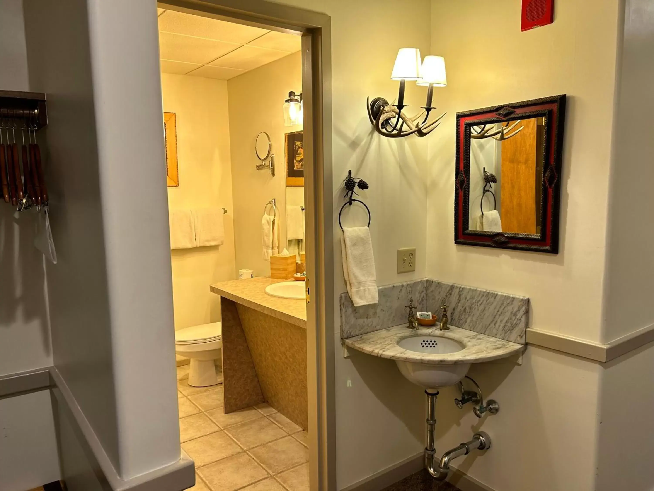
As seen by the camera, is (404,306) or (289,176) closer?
(404,306)

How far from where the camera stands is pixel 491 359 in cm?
197

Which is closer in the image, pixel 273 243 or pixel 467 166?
pixel 467 166

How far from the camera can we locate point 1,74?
149 centimetres

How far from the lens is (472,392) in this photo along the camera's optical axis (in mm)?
2297

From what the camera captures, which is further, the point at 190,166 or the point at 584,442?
the point at 190,166

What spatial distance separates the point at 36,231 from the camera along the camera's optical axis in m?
1.55

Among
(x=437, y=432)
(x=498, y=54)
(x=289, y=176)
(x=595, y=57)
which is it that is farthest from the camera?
(x=289, y=176)

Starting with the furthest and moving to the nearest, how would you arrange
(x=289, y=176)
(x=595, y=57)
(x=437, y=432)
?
(x=289, y=176) > (x=437, y=432) > (x=595, y=57)

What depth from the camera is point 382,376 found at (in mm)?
2369

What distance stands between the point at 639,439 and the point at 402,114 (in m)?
1.75

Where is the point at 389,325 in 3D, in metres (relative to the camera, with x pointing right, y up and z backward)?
(0.30, -0.39, -2.36)

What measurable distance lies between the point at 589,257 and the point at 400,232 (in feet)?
2.74

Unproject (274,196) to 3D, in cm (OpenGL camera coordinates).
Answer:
(-40, 37, -370)

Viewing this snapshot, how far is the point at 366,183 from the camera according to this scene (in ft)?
7.18

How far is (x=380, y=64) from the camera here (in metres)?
2.21

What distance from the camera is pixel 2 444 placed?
1551 mm

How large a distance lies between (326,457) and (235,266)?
2.41 meters

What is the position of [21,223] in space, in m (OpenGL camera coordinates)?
(-0.96, 0.07, -1.53)

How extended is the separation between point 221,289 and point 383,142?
155 cm

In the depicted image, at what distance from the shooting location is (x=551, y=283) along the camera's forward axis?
1.98m

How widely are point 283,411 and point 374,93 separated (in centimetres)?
214

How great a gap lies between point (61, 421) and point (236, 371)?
1.79 metres
